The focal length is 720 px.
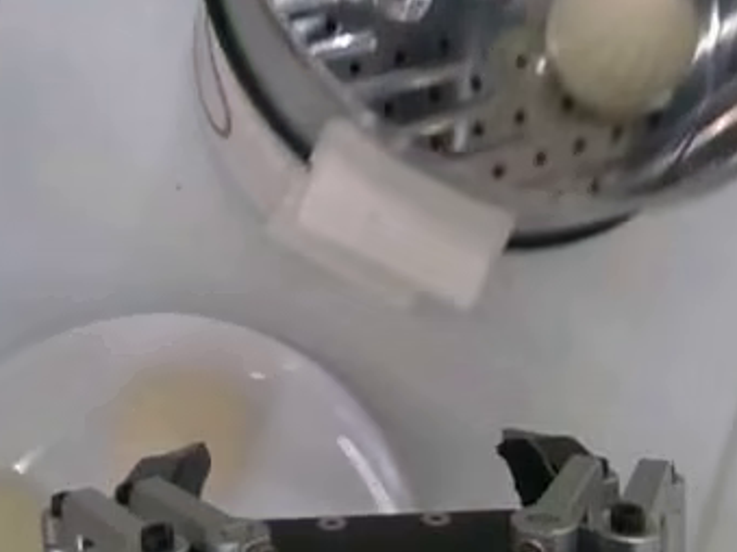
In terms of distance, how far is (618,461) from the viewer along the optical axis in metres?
0.524

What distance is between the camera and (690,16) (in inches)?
13.79

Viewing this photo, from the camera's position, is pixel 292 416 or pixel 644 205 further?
pixel 292 416

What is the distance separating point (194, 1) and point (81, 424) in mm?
286

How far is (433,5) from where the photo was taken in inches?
14.31

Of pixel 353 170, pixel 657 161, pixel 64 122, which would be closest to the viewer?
pixel 353 170

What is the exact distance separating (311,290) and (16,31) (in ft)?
0.814

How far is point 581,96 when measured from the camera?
372 millimetres

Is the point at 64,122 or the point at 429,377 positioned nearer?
the point at 64,122

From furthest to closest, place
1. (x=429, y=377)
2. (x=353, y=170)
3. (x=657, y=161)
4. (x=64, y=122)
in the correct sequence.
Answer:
(x=429, y=377), (x=64, y=122), (x=657, y=161), (x=353, y=170)

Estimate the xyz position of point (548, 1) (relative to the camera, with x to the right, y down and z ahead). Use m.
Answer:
(0.094, -0.144, 0.385)

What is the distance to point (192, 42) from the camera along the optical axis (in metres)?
0.473

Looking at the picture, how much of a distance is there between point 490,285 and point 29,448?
0.316 m

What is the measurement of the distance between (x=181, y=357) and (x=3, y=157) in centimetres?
16.4

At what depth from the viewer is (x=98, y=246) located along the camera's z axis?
0.432 meters

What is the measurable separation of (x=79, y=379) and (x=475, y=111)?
0.264m

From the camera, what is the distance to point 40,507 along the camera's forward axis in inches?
15.49

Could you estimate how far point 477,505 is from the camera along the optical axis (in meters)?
0.483

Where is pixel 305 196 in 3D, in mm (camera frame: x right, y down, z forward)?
(-25, -31, 279)

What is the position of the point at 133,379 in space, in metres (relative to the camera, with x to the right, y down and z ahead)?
(-0.139, 0.061, 0.412)

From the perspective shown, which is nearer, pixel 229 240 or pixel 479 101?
pixel 479 101

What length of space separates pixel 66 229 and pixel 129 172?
0.053 metres

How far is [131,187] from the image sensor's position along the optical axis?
0.444m
